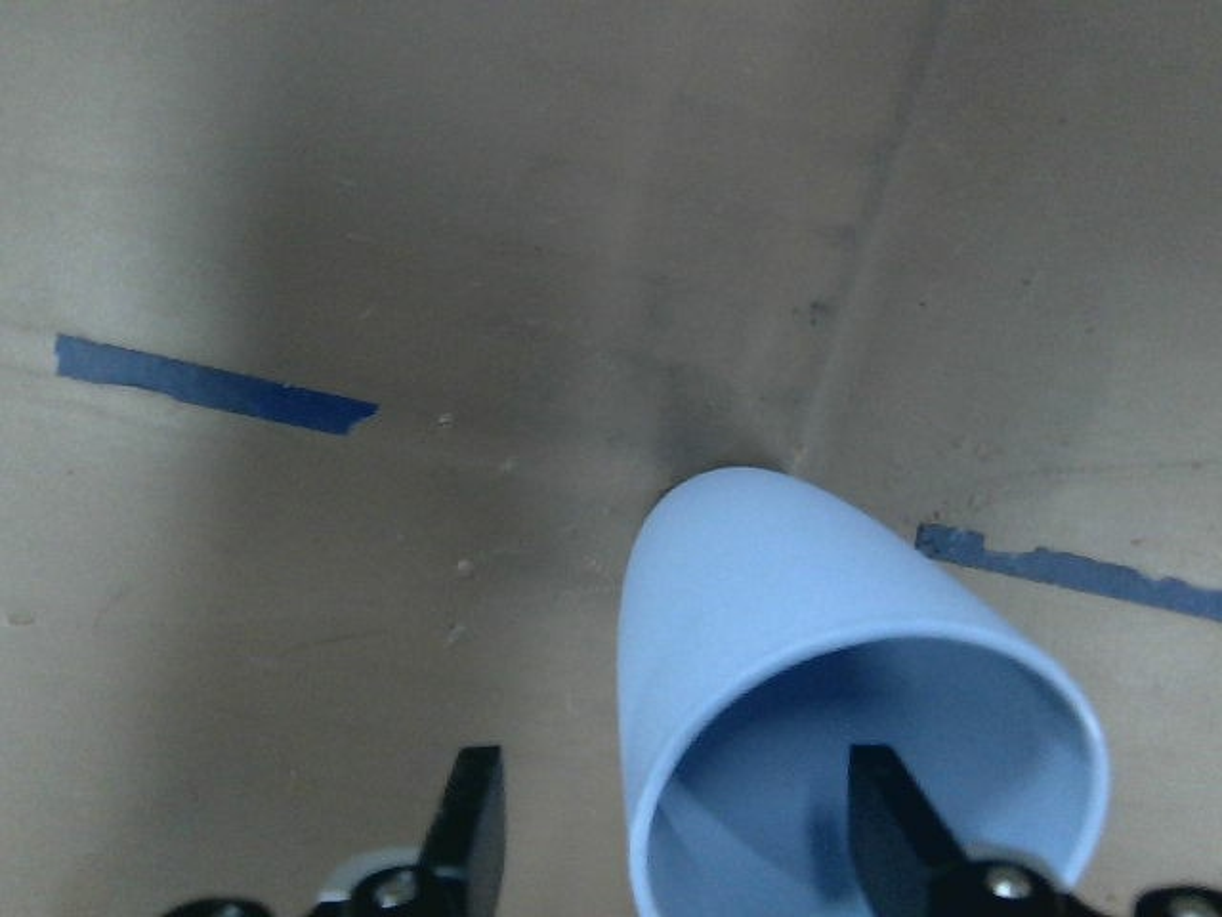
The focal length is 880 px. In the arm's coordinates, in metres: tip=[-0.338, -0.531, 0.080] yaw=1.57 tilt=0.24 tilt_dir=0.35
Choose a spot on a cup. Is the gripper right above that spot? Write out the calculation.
Cup: at (791, 635)
Where the gripper would land: (636, 576)
Gap right in the image ≈ 0.012 m
Gap up in the image ≈ 0.041 m (as if seen from straight overhead; perspective puts the point's pixel below the landing spot)
Image right, in the arm's axes = (cos(yaw), sin(yaw)) = (cos(1.57), sin(1.57)) = (0.001, 1.000)
Image up, in the arm's axes = (-sin(yaw), cos(yaw)) = (-1.000, 0.001)
Move = gap right * image right + gap up * image up = 0.012 * (0.001, 1.000) + 0.041 * (-1.000, 0.001) = (-0.041, 0.012) m
Target = tip + move = (-0.338, -0.531) + (-0.041, 0.012) = (-0.379, -0.519) m
Distance to move = sqrt((-0.041)^2 + 0.012^2) = 0.043 m
Lined up (within 0.02 m)? 0.043 >= 0.02, so no
